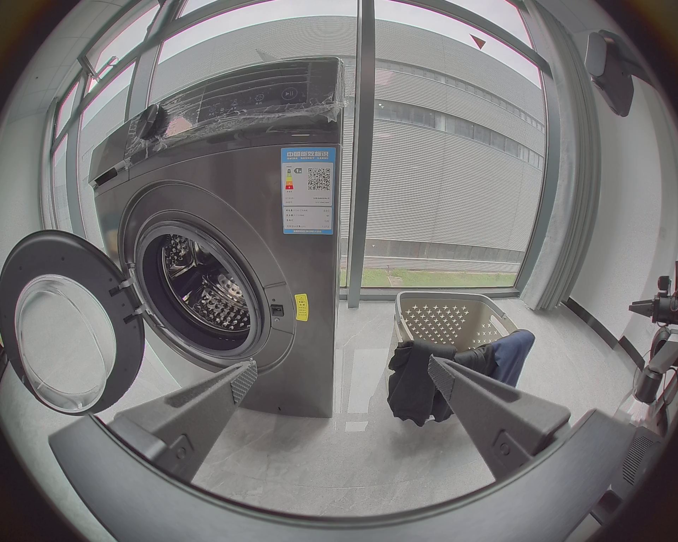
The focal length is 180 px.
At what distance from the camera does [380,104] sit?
737mm

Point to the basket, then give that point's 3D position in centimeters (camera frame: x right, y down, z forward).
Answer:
[445, 318], at (40.5, 17.9, 62.4)

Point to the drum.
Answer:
[198,290]

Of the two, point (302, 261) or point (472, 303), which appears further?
point (472, 303)

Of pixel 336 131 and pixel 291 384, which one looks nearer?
pixel 336 131

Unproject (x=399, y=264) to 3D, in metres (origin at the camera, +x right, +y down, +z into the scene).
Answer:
(0.396, -0.044, 1.149)

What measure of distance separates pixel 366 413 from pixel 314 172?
0.70m

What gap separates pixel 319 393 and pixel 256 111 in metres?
0.57

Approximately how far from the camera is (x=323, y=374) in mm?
377

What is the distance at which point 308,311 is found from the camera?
0.974 ft

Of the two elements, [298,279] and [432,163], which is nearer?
[298,279]

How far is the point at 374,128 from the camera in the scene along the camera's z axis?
2.620ft

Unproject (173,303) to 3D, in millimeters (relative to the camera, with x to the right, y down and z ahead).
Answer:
(-441, 89, 385)

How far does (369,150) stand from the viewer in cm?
72.4

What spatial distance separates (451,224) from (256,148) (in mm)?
1183

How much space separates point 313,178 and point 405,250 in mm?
1005

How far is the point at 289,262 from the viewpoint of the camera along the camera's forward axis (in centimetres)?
26.0

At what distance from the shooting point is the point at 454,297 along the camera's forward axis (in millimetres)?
590

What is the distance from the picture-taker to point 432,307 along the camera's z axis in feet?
2.00
